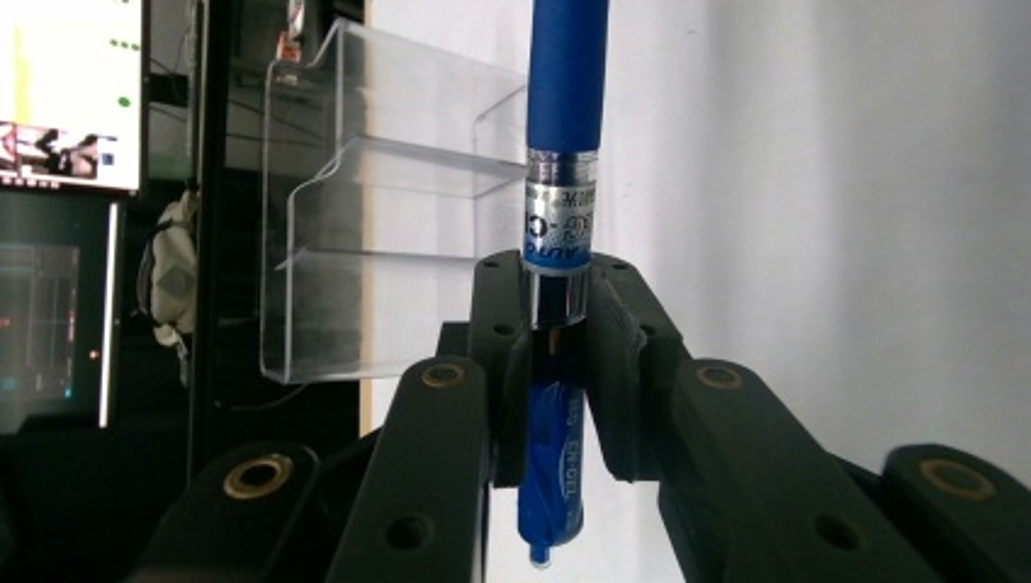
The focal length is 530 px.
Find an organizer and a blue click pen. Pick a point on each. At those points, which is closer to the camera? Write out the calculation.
Organizer: pixel (395, 117), depth ≈ 19.1 cm
Blue click pen: pixel (582, 44), depth ≈ 7.4 cm
Depths: 7.4 < 19.1
Answer: blue click pen
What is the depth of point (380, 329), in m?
0.184
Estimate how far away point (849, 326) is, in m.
0.124
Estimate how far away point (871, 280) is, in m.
0.120
